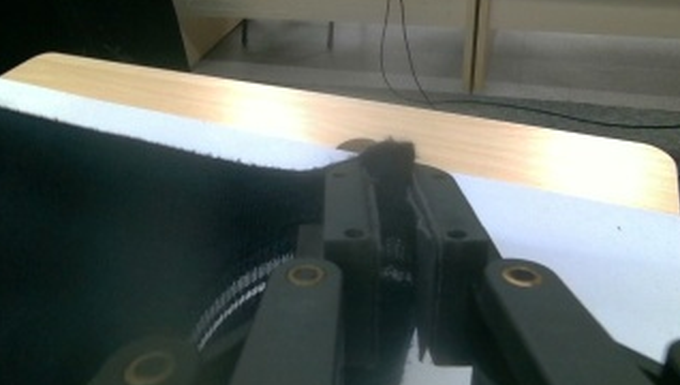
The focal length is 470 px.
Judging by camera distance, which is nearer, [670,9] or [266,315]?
[266,315]

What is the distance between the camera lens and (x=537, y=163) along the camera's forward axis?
15.18 inches

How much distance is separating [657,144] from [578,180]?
1.186 metres

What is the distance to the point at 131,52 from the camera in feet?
5.053

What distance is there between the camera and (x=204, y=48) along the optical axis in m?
2.041

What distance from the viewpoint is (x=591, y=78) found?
1559 mm

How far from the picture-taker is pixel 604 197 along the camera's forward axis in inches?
13.77

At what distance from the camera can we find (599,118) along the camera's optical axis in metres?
1.408

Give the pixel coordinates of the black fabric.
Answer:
(383, 155)

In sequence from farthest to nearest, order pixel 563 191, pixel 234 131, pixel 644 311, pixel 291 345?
1. pixel 234 131
2. pixel 563 191
3. pixel 644 311
4. pixel 291 345

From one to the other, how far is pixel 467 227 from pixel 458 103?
60.87 inches

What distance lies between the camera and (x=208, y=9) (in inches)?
66.86

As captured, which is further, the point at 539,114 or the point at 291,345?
the point at 539,114

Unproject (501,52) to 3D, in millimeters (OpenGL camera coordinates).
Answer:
(617, 536, -1743)

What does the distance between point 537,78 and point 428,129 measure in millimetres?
1355

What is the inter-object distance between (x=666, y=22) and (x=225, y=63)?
1562mm

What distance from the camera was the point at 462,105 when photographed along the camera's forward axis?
1.539 m

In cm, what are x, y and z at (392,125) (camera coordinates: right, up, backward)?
(5.1, 6.5, -44.7)
